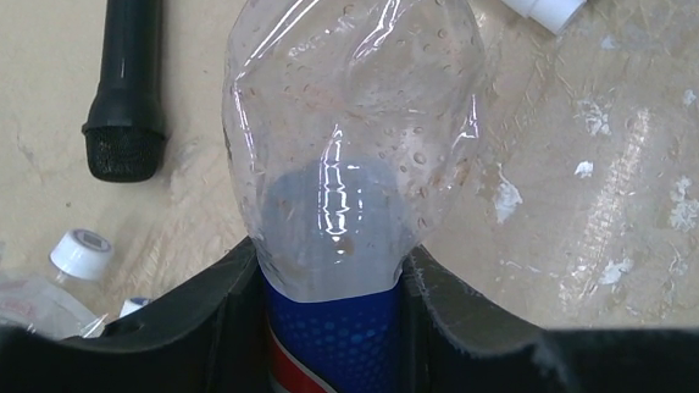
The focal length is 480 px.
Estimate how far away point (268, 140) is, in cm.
8.5
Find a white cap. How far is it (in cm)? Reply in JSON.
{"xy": [81, 253], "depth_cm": 27.4}
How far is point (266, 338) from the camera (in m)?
0.108
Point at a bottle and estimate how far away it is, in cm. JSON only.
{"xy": [355, 57], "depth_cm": 8.4}
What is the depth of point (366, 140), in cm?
8.8
